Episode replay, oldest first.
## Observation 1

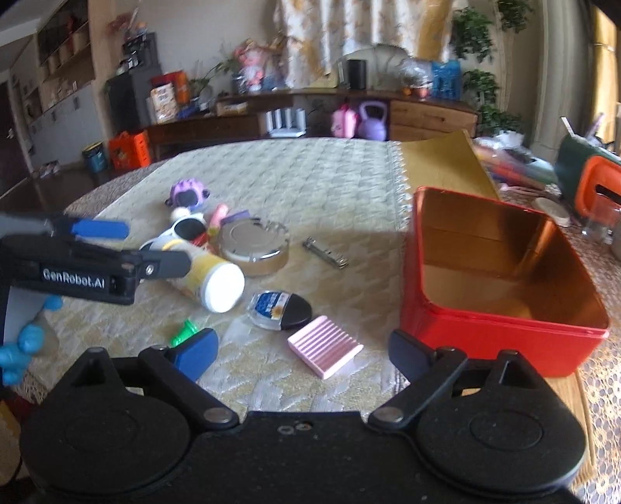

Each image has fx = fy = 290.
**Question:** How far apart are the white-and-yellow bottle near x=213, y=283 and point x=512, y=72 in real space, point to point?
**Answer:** 1908 millimeters

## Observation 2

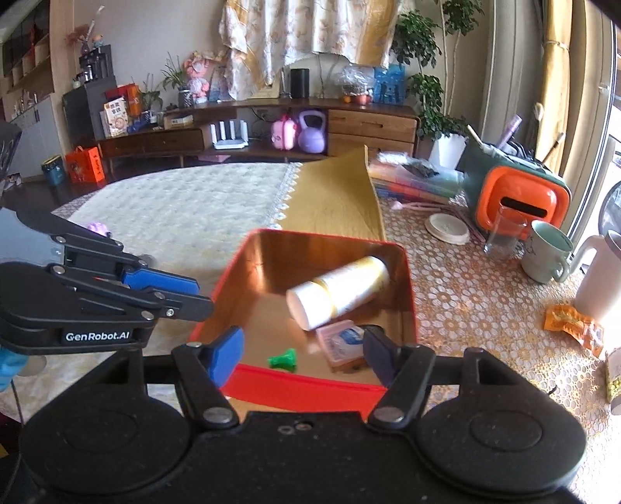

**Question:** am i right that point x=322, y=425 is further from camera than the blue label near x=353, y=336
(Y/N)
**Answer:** N

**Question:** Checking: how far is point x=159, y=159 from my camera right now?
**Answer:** 2069 millimeters

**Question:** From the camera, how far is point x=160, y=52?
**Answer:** 1635 millimeters

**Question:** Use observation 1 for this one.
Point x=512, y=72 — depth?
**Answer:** 1069 millimeters

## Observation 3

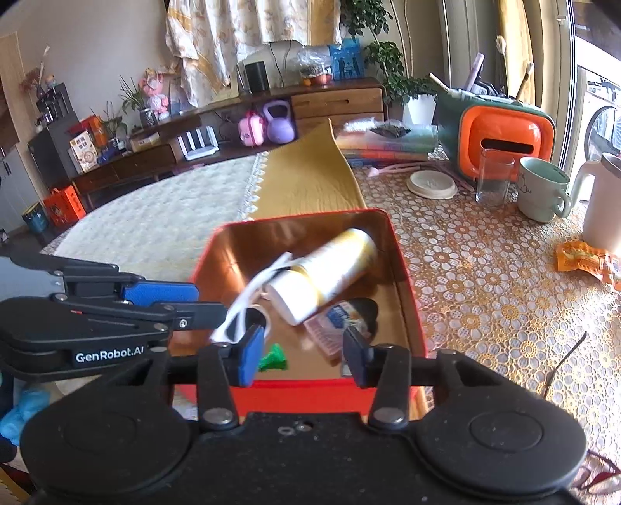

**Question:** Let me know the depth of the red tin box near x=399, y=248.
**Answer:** 233 millimeters

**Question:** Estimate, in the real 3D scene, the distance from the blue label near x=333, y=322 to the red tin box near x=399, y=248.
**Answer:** 82 millimeters

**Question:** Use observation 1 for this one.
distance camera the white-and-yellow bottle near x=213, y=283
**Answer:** 229 millimeters

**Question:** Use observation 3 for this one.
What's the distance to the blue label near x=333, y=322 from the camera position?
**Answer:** 231 millimeters

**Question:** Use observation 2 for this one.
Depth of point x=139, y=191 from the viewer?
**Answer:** 595 millimeters

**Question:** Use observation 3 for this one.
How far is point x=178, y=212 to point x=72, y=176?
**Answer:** 2356 millimeters

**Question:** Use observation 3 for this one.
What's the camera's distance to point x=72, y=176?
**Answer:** 1839 millimeters

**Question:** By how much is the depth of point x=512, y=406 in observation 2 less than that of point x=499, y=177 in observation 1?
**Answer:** 409 millimeters

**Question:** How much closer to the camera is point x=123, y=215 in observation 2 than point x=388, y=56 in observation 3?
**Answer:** 778 millimeters

